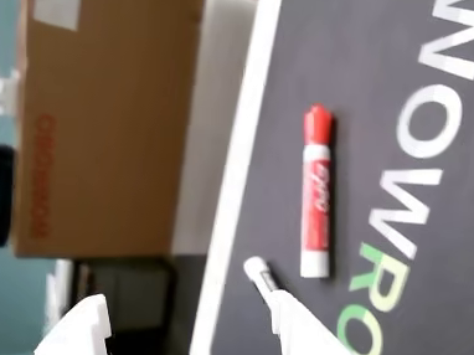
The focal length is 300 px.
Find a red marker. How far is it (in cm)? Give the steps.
Location: (314, 258)
Edges: (314, 277), (318, 105)
Size in pixels = √((318 - 314)² + (277 - 105)²) = 172 px
True size ≈ 12.3 cm
Depth = focal length × true size / size in pixels = 300 × 12.3 / 172 = 21.5 cm
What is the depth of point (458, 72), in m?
0.150
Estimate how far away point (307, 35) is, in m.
0.253
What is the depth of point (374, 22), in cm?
19.6
